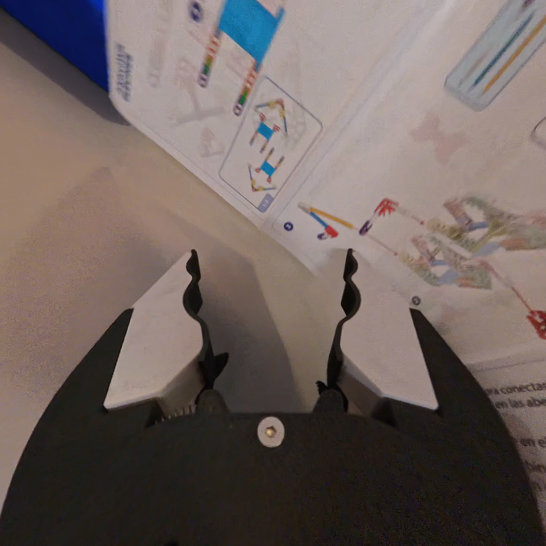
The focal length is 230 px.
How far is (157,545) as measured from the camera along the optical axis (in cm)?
3.6

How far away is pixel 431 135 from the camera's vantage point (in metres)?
0.106

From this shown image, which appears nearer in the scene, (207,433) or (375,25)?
(207,433)

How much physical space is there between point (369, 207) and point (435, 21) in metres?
0.074

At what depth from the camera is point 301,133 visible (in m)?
0.125

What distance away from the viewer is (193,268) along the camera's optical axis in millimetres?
118

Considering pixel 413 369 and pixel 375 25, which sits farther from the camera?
pixel 375 25

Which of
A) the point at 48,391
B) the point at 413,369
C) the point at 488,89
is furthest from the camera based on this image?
the point at 48,391

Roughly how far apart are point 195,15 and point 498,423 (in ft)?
0.643

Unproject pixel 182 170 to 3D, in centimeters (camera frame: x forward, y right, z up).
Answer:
(24.2, -9.5, 10.8)

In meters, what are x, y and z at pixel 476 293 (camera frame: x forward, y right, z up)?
(0.118, 0.105, -0.010)

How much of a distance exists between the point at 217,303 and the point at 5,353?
131 millimetres

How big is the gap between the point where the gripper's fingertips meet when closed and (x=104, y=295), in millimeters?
129

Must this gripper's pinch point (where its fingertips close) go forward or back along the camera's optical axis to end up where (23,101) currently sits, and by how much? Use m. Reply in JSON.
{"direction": "forward", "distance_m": 0.038}

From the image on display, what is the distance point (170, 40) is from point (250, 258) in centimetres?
16.6

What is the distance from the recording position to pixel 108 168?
0.204 metres

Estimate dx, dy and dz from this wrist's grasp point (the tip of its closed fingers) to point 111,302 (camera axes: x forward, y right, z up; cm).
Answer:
(1.7, -11.9, -3.7)

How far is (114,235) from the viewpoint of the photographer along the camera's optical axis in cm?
18.6

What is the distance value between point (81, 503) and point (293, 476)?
0.038 metres

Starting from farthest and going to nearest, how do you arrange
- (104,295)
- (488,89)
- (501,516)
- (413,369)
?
(104,295), (488,89), (413,369), (501,516)

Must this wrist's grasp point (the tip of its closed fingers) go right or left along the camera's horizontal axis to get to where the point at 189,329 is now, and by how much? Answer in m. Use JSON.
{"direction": "left", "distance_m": 0.029}

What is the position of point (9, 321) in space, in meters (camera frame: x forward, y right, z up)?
(0.140, -0.161, -0.030)

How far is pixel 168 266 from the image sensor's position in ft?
0.651

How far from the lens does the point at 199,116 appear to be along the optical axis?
138mm

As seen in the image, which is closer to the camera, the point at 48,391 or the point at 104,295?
the point at 48,391

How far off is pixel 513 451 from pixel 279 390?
0.176m

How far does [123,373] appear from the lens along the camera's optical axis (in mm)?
65
